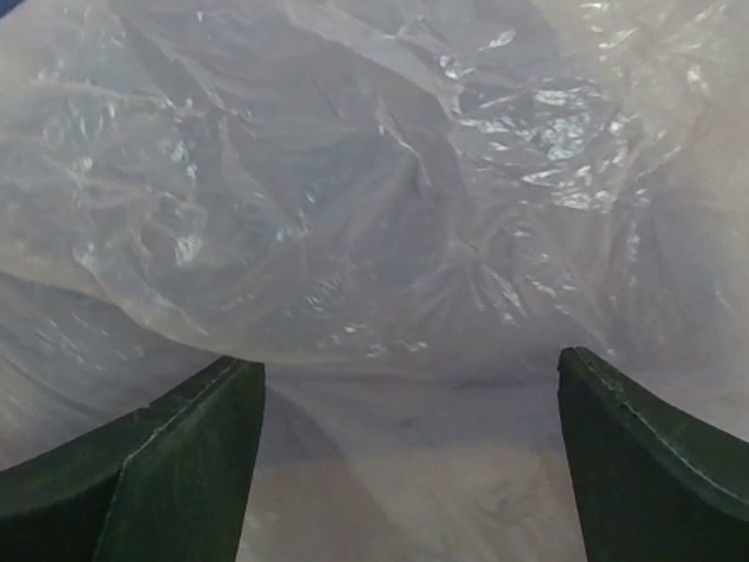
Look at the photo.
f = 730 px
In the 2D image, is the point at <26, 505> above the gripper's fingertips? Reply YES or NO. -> NO.
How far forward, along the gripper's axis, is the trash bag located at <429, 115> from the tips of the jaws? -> 3.9 cm.
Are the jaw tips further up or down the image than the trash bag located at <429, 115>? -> Down.
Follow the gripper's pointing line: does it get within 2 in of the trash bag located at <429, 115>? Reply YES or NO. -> YES.
